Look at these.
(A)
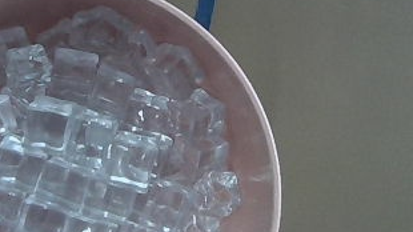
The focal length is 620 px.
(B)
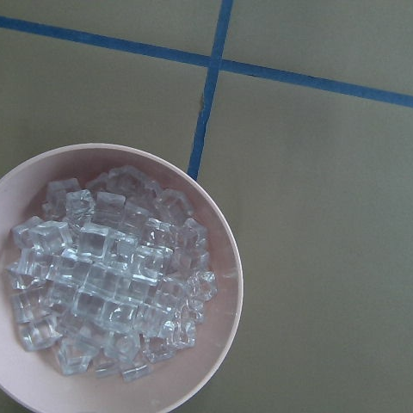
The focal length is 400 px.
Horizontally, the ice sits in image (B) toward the left.
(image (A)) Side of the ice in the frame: left.
